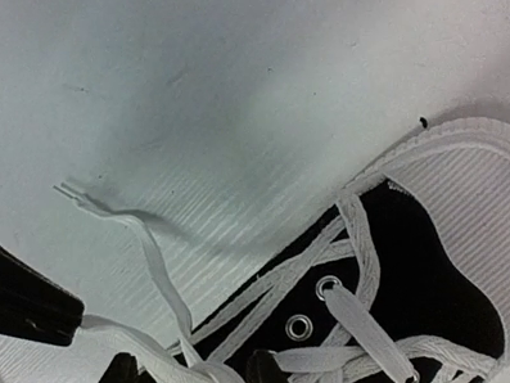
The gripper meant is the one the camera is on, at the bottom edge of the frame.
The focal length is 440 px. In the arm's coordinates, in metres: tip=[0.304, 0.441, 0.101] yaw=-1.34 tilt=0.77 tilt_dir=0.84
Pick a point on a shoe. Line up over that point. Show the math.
Shoe: pixel (413, 291)
Where the gripper would land: (267, 323)
Offset right in the image ≈ 0.045 m
Offset up in the image ≈ 0.009 m
Image right, in the arm's axes = (cos(yaw), sin(yaw)) = (cos(-1.34), sin(-1.34)) = (0.229, -0.973)
Image up, in the arm's axes = (-sin(yaw), cos(yaw)) = (0.973, 0.229)
Move = offset right × image right + offset up × image up = 0.045 × (0.229, -0.973) + 0.009 × (0.973, 0.229) = (0.019, -0.042) m
Target = tip + move = (0.304, 0.441) + (0.019, -0.042) = (0.323, 0.399) m
Distance to move = √(0.019² + (-0.042)²) = 0.046 m
Lined up already (within 0.02 m)? 0.046 ≥ 0.02, so no
